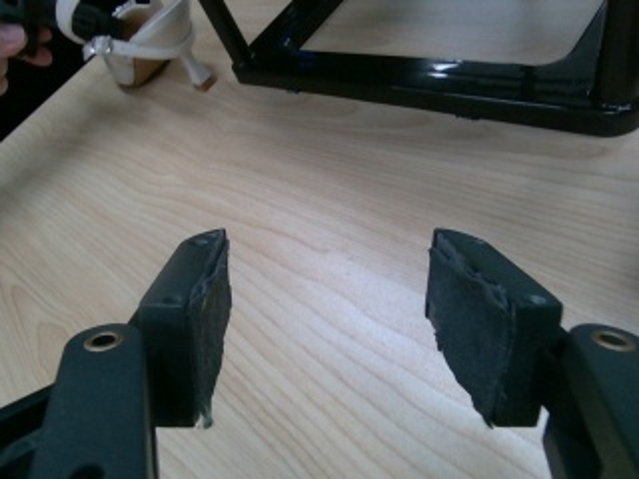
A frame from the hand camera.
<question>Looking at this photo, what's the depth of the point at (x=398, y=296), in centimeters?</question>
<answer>about 18.7 cm</answer>
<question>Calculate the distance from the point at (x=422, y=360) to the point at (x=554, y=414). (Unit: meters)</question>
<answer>about 0.100 m</answer>
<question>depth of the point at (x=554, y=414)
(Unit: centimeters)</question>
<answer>about 7.0 cm</answer>
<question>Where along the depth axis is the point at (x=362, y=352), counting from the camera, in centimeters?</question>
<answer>about 17.9 cm</answer>
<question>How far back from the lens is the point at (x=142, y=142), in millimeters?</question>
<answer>about 350 mm</answer>
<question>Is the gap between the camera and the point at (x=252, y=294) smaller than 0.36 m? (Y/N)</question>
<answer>Y</answer>
